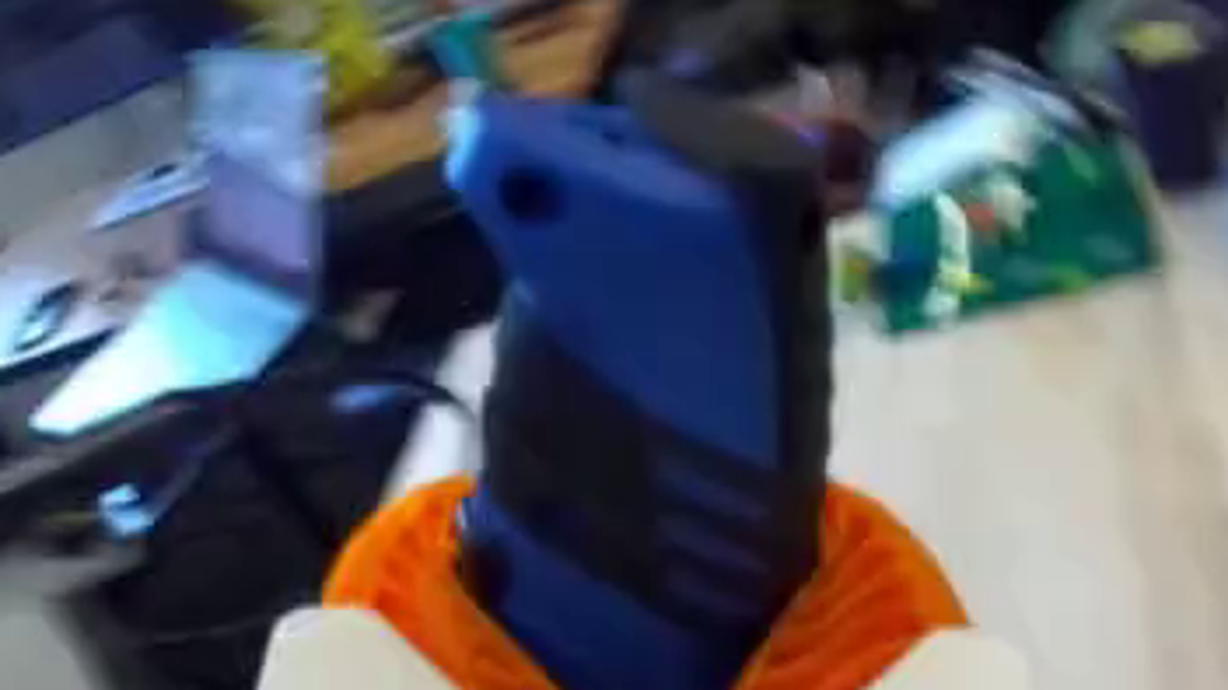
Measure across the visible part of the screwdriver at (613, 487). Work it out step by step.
Real size ≈ 3.9 cm
Endpoints: (479, 491), (825, 482)
Size in pixels = √((825 − 479)² + (491 − 482)²) = 346 px
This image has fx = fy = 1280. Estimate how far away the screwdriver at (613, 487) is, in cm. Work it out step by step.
Depth = focal length × real size / size in pixels = 1280 × 3.9 / 346 = 14.4 cm
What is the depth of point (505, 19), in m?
2.053
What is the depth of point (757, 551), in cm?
14.2
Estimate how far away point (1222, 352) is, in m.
0.624
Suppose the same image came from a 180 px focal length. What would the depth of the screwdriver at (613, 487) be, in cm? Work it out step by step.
Depth = focal length × real size / size in pixels = 180 × 3.9 / 346 = 2.0 cm
